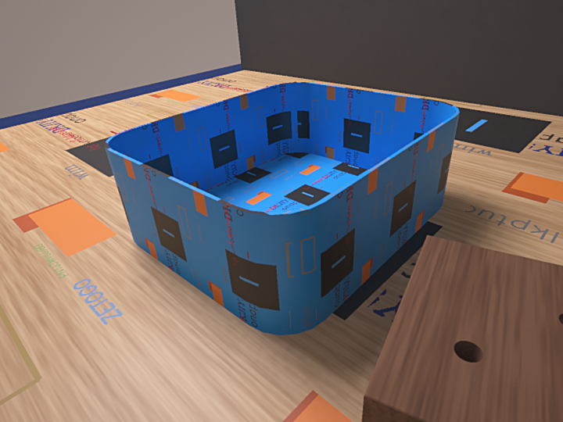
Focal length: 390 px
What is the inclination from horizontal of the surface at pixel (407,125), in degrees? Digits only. 90
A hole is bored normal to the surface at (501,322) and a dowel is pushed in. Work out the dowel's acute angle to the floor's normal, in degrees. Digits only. 0
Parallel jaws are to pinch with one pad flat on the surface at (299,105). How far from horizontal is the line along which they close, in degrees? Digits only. 0
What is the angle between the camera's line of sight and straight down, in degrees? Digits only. 59
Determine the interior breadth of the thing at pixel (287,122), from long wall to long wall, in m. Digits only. 0.23
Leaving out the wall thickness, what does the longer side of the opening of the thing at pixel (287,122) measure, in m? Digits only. 0.27
